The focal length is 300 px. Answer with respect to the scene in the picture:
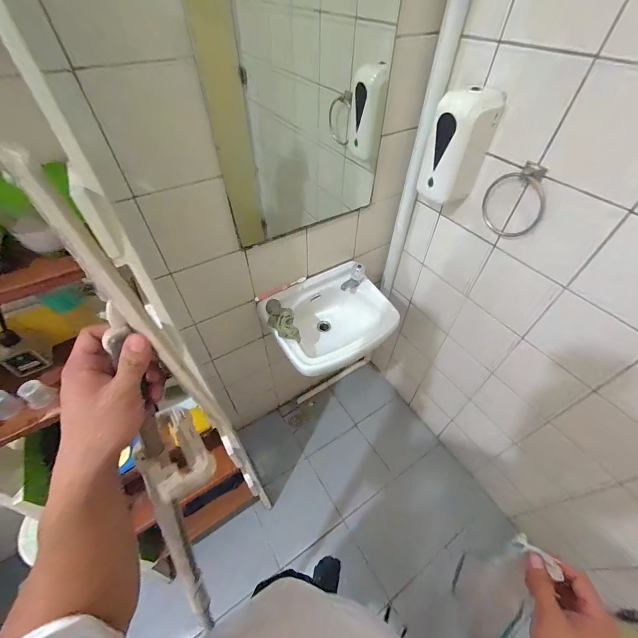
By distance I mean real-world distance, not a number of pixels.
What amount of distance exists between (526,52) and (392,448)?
4.645ft

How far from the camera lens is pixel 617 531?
2.866 ft

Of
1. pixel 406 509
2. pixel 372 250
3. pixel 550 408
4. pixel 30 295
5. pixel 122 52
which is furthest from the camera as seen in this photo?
pixel 406 509

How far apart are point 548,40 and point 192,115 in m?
0.84

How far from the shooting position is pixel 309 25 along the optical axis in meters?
1.09

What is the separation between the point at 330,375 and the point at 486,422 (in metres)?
0.74

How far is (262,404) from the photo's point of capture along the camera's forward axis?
1412 mm

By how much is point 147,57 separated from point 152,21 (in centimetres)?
8.0

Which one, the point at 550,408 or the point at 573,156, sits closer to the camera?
the point at 573,156

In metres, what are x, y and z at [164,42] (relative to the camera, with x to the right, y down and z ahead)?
(-0.359, -0.643, 0.695)

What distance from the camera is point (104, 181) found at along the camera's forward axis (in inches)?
21.42

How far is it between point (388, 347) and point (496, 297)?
2.359 ft

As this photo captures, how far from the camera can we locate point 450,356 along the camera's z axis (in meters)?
1.16

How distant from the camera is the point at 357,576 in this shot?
115.3cm

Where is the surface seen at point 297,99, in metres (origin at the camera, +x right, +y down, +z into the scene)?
(-0.097, -0.968, 1.320)

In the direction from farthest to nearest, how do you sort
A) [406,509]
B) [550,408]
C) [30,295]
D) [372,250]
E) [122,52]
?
[406,509] → [372,250] → [550,408] → [122,52] → [30,295]

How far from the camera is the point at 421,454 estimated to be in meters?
1.42

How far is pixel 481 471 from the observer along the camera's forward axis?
1.23m

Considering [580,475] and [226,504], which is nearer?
[580,475]

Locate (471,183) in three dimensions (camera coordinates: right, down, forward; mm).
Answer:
(414, -368, 813)

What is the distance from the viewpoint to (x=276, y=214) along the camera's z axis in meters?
2.03

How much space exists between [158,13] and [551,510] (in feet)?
5.89

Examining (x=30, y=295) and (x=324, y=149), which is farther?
(x=324, y=149)
